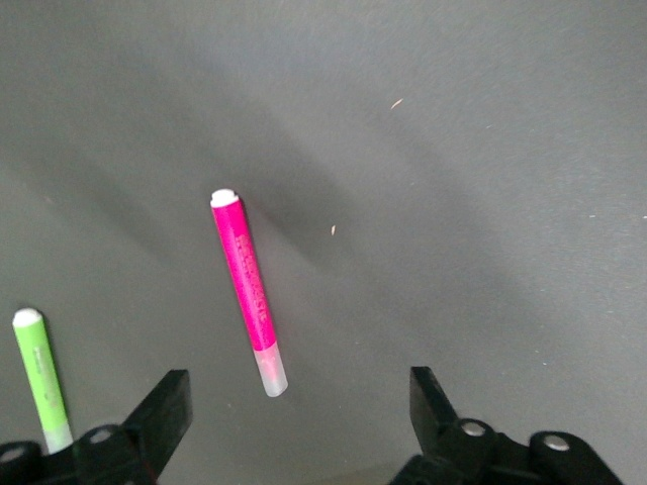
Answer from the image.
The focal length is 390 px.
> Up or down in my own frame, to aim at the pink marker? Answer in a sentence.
Per the wrist feed, pointing the jaws at the pink marker needs a move up.
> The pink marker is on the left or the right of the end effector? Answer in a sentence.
In this image, the pink marker sits on the gripper's left.
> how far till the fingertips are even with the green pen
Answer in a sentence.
In the gripper's forward direction, the gap from the tips to the green pen measures 104 millimetres.
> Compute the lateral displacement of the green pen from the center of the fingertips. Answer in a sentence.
Relative to the jaws, the side-to-side position of the green pen is 190 millimetres to the left.
